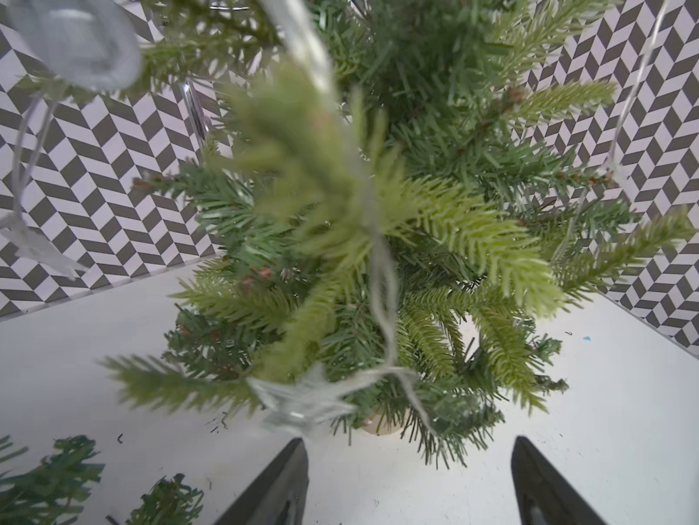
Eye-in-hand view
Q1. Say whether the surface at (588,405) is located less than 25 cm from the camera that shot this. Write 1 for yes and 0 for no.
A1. 0

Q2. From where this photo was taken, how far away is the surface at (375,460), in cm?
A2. 30.3 cm.

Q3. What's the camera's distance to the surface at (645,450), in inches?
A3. 11.9 in.

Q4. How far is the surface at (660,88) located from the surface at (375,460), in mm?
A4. 605 mm.

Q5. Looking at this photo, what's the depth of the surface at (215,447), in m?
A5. 0.317 m.

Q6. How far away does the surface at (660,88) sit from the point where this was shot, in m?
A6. 0.381 m.

